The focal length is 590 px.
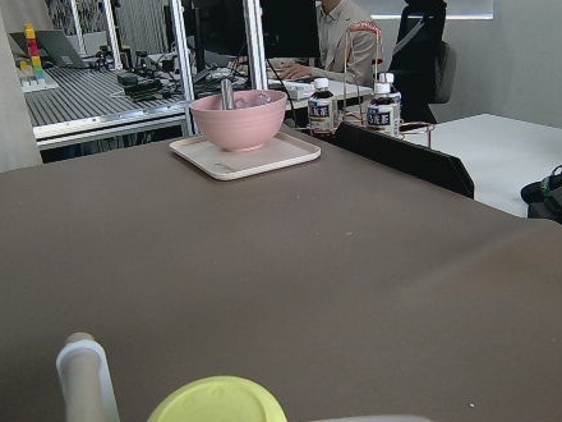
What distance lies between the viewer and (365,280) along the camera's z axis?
65.0 centimetres

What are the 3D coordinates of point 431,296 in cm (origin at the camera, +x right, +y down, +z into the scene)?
(15.3, 8.7, 60.4)

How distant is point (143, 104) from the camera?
6.560 feet

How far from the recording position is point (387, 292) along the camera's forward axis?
0.621 m

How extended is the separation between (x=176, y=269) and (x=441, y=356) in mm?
343

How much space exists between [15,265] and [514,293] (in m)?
0.606

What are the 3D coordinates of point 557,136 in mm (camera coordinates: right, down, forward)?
(684, -185, 1445)

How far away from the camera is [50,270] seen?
75.2 cm

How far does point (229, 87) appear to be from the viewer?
48.77 inches

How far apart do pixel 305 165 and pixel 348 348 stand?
1.865ft

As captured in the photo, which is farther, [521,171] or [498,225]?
[521,171]

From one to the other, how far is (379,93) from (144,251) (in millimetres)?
582

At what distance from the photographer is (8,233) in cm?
88.8

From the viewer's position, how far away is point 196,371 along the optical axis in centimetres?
52.7

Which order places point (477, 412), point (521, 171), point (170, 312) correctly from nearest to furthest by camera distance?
point (477, 412), point (170, 312), point (521, 171)

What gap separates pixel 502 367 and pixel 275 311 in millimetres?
225

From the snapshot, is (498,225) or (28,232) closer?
(498,225)

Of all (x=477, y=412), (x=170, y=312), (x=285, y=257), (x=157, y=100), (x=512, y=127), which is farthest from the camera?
(x=157, y=100)

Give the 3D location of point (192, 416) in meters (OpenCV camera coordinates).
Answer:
(-0.034, 0.078, 0.229)

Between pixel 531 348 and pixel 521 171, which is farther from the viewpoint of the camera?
pixel 521 171

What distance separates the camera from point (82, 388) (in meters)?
0.228

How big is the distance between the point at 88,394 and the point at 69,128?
5.679 feet

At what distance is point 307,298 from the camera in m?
0.627
